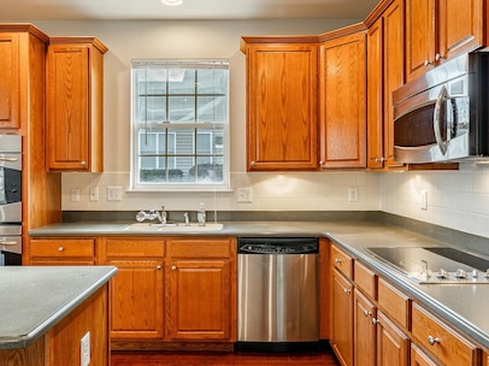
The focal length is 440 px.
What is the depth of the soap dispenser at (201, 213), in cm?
361.3
